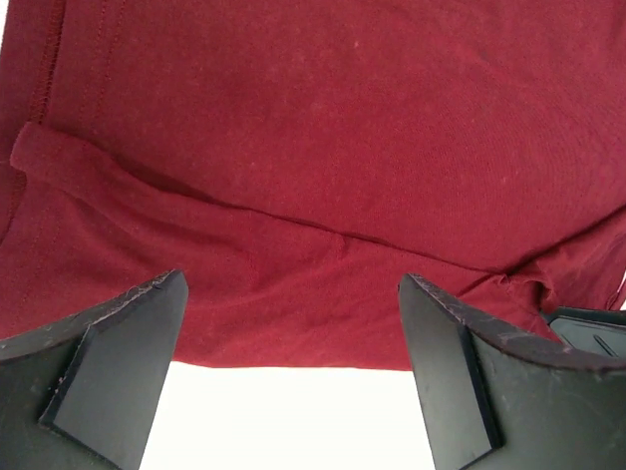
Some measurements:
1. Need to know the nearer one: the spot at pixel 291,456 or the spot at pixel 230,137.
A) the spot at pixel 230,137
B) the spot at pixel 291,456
A
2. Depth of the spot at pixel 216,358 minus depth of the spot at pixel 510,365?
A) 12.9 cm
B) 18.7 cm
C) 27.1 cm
B
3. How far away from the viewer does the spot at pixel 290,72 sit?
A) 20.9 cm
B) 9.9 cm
A
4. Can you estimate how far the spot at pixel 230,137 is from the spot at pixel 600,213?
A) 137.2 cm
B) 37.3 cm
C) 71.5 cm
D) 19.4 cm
B
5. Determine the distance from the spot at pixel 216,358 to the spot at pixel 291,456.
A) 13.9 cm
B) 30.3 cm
A
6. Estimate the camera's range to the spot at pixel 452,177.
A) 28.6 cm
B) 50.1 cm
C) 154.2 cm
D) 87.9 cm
A
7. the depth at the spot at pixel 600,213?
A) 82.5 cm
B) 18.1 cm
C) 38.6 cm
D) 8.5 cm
C
